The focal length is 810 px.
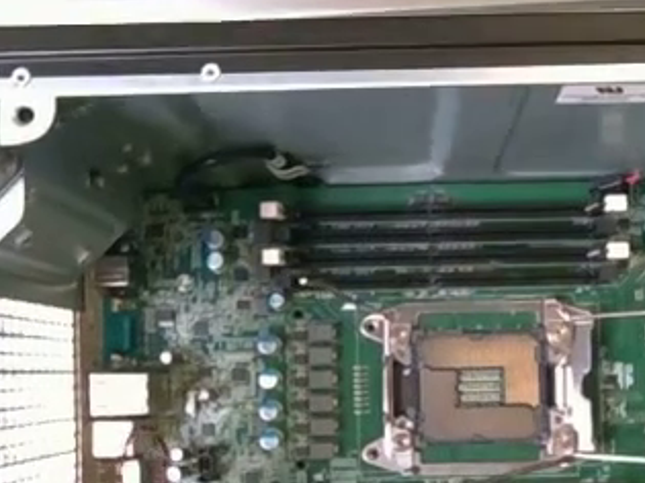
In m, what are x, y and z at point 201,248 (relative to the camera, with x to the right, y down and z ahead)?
(-0.053, 0.004, 0.372)

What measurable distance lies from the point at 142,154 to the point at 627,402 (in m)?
0.227

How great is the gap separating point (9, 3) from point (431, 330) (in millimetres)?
259

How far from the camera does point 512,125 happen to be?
286 mm

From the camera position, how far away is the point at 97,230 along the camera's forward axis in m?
0.306

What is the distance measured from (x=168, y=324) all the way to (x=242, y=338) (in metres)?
0.034

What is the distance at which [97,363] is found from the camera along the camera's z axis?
349mm

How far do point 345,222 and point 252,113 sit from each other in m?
0.091

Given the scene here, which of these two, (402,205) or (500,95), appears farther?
(402,205)

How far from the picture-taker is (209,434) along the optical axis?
357 millimetres

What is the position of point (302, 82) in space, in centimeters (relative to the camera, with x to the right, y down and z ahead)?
(-0.5, -4.1, 22.0)

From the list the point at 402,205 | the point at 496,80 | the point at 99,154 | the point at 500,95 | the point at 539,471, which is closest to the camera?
the point at 496,80

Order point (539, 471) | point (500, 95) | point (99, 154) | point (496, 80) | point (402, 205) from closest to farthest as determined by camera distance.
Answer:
point (496, 80), point (500, 95), point (99, 154), point (539, 471), point (402, 205)

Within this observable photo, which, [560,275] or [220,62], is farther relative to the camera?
[560,275]

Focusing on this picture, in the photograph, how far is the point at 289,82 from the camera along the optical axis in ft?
0.722

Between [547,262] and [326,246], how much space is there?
0.099 m

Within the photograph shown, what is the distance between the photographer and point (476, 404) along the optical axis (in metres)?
0.346

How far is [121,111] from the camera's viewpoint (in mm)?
269

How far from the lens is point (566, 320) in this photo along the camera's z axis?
0.344m

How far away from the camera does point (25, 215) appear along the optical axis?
9.80 inches

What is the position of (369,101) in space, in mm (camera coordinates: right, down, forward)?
(16, -45, 271)

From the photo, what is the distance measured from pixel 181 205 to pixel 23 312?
101mm

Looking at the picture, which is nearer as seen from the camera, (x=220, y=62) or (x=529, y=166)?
(x=220, y=62)
